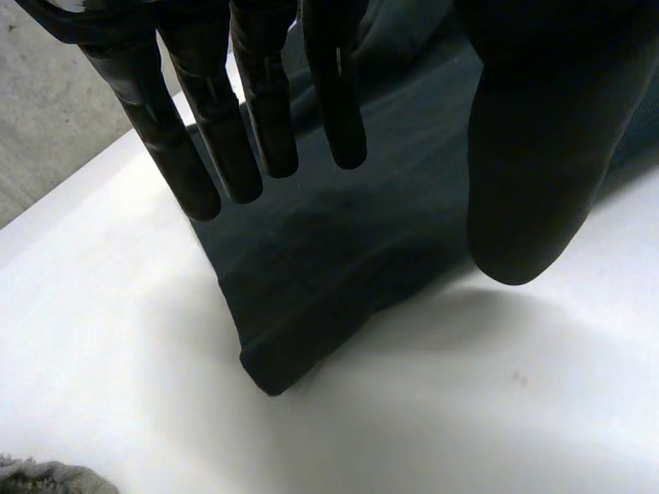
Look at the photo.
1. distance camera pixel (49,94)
Depth: 533 millimetres.
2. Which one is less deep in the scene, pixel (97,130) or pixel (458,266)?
Pixel (458,266) is closer.
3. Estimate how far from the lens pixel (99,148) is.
588 millimetres from the camera.
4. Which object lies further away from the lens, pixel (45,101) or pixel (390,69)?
Pixel (45,101), by depth.
